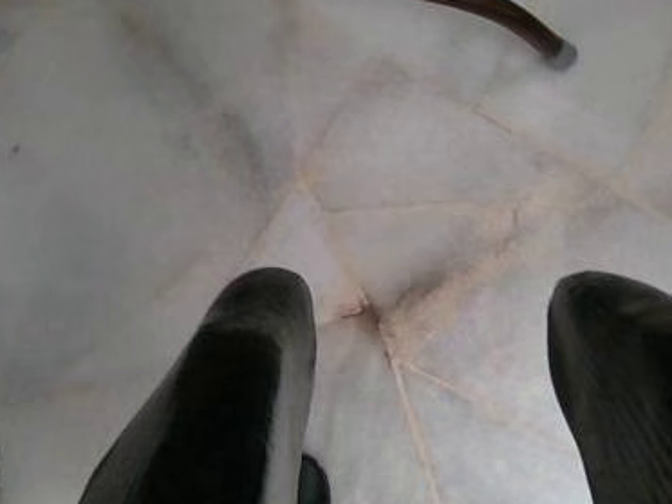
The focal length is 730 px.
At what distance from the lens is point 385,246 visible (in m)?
0.678

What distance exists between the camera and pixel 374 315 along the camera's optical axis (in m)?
0.665

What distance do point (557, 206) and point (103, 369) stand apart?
444 mm

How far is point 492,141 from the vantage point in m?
0.702

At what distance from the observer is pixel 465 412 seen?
64.9 cm

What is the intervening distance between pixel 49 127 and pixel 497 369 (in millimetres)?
478

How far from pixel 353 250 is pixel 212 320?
0.593 metres

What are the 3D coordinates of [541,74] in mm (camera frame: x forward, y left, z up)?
(719, -202, 174)

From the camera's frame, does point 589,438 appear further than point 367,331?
No

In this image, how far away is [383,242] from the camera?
67.9 cm

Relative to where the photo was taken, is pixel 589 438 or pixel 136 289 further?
pixel 136 289

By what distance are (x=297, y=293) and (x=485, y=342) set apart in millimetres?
587

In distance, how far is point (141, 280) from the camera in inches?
26.28

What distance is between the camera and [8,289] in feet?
2.182

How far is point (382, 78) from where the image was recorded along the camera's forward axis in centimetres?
71.1

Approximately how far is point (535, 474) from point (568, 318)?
594mm

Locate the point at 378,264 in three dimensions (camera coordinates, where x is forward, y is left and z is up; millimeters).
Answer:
(675, -39, -12)

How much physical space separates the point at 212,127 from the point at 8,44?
0.224 meters

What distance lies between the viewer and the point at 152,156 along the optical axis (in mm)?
690

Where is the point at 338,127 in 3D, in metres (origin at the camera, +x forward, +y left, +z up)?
(0.700, -0.003, 0.119)
